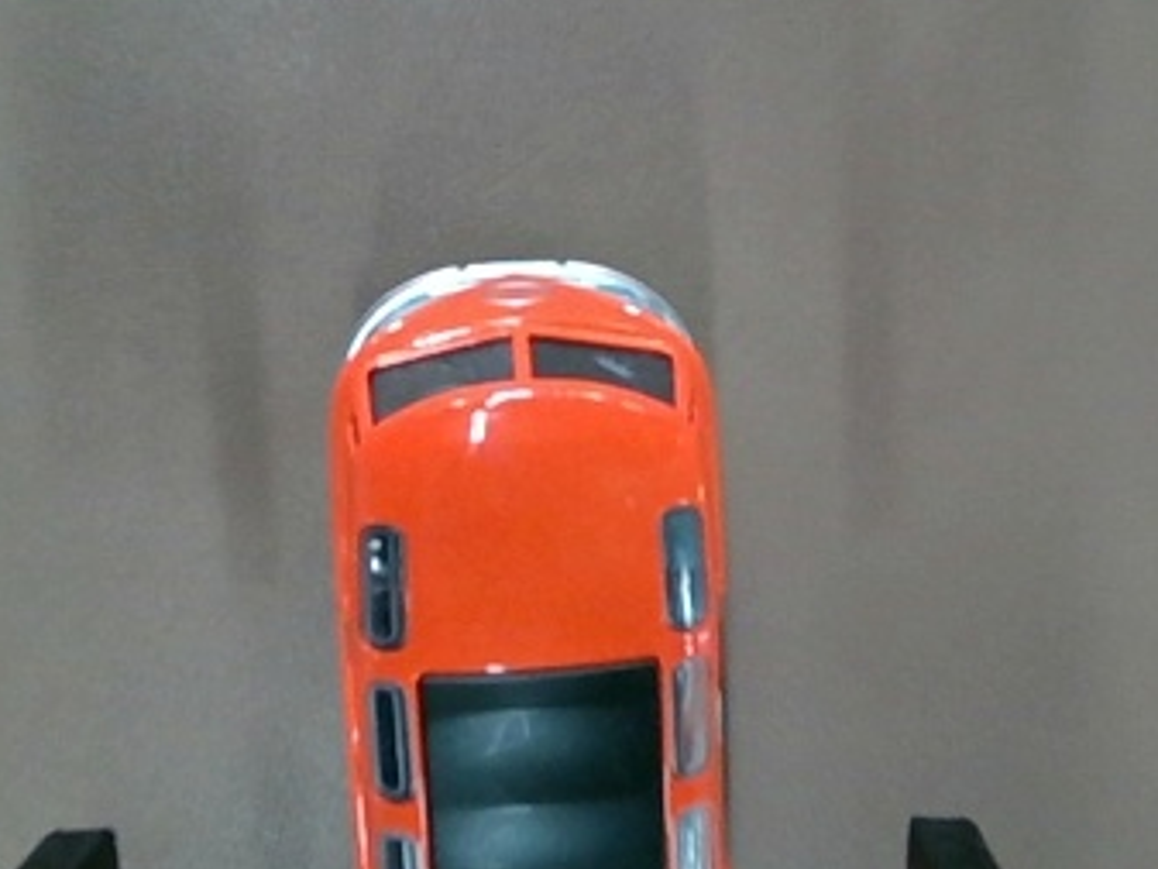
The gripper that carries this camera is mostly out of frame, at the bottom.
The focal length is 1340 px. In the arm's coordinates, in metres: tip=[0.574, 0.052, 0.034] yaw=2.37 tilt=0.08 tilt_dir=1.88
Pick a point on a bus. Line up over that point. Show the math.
Bus: pixel (527, 709)
Spot straight below the gripper: (521, 851)
Offset right in the image ≈ 0.001 m
Offset up in the image ≈ 0.025 m
Image right, in the arm's axes = (cos(yaw), sin(yaw)) = (cos(2.37), sin(2.37)) = (-0.717, 0.697)
Image up, in the arm's axes = (-sin(yaw), cos(yaw)) = (-0.697, -0.717)
Move = offset right * image right + offset up * image up = 0.001 * (-0.717, 0.697) + 0.025 * (-0.697, -0.717) = (-0.018, -0.017) m
New position = tip + move = (0.574, 0.052) + (-0.018, -0.017) = (0.556, 0.035) m
Distance to move = sqrt((-0.018)^2 + (-0.017)^2) = 0.025 m
Lined up before moving (within 0.02 m)? 0.025 >= 0.02, so no
